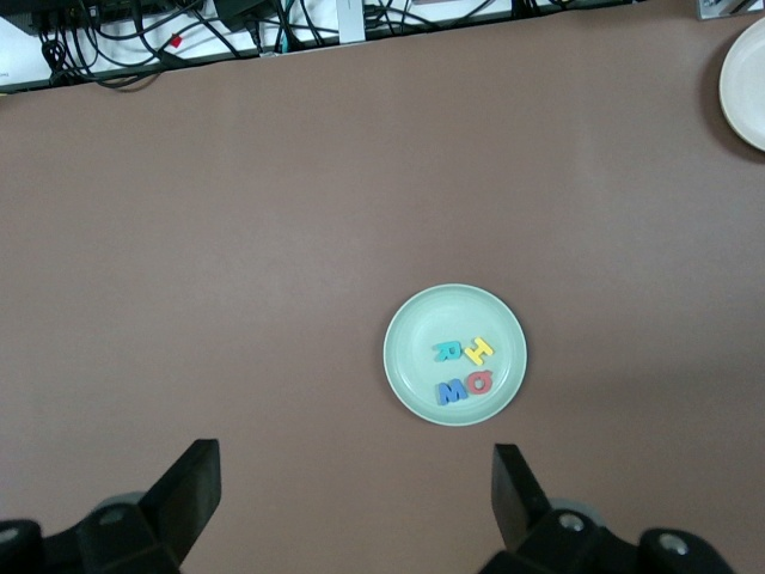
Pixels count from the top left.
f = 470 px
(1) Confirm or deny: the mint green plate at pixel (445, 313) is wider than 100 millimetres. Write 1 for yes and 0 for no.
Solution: 1
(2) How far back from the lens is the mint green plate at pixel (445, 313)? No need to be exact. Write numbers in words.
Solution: Six hundred seventy-three millimetres
